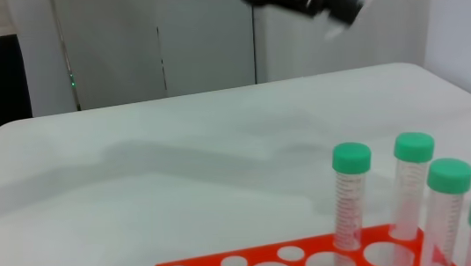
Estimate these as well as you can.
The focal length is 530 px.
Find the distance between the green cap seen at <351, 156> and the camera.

0.305 metres

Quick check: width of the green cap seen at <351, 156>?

0.020 metres

